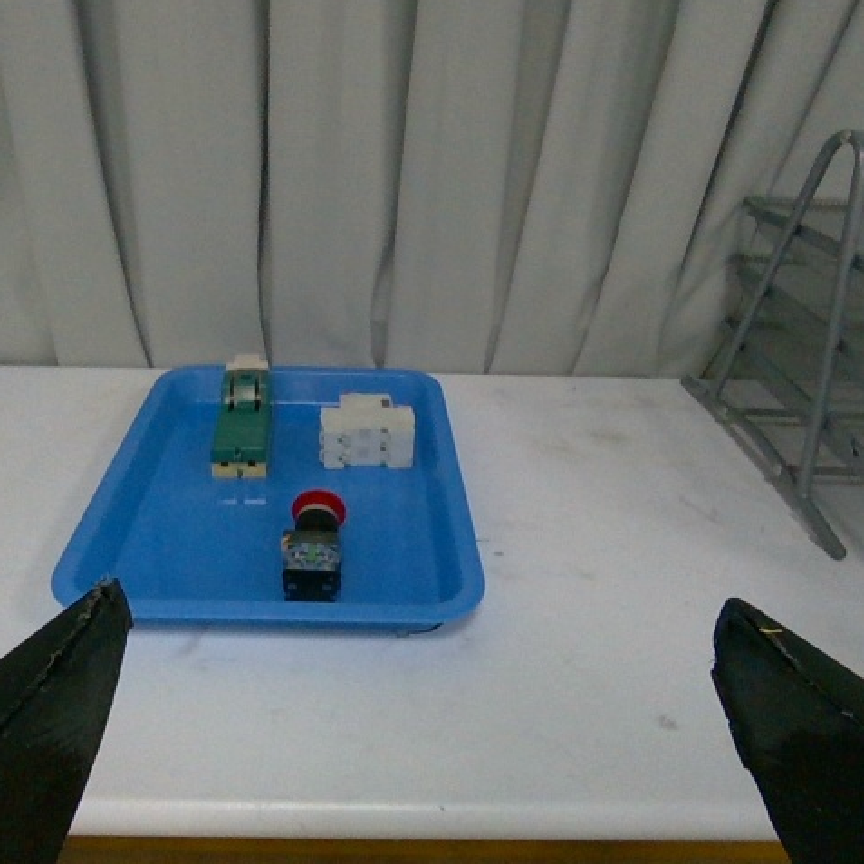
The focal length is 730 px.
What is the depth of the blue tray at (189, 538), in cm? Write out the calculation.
Physical size ≈ 26.0 cm
Edges: (97, 491), (466, 501)
Apparent size = sqrt((466 - 97)^2 + (501 - 491)^2) = 369 px
Depth = focal length * physical size / apparent size = 730 * 26.0 / 369 = 51.4 cm
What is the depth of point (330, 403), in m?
0.691
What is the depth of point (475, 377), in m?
0.752
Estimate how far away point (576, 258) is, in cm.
68.2
